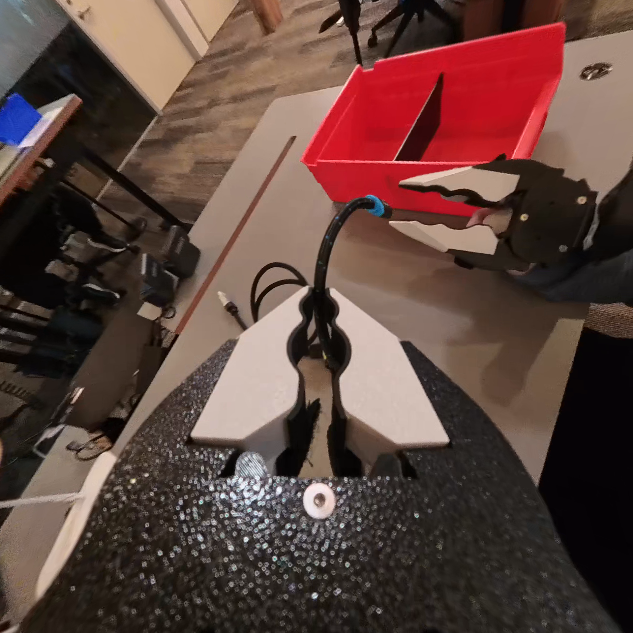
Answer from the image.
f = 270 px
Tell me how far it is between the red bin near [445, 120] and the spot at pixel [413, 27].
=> Approximately 216.6 cm.
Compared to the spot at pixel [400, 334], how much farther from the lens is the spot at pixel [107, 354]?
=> Roughly 19.4 cm farther from the camera.
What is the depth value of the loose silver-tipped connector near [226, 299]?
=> Approximately 49.5 cm.
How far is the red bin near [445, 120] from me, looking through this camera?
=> I'd say 45.0 cm.
